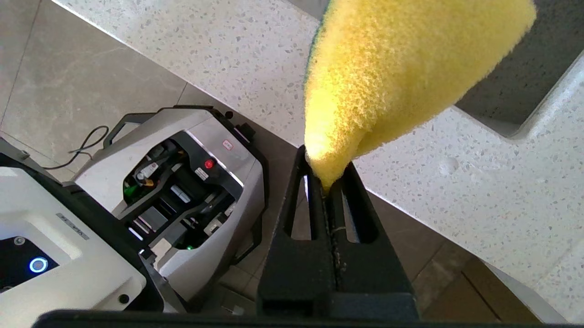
Which is farther out, pixel (247, 244) or pixel (516, 146)? Use a full sentence.
=> Of pixel (247, 244) and pixel (516, 146), the one with the larger depth is pixel (247, 244).
Is it the case that pixel (410, 233) lies farther from the camera than pixel (521, 144)?
=> Yes.
what depth is pixel (533, 153) at
Use a full sentence.
=> Pixel (533, 153) appears at a camera distance of 25.9 centimetres.
What's nearer the camera in this picture, pixel (49, 98) or pixel (142, 136)? Use a full sentence.
=> Comparing how far pixel (49, 98) and pixel (142, 136) are from the camera, the nearer is pixel (142, 136).
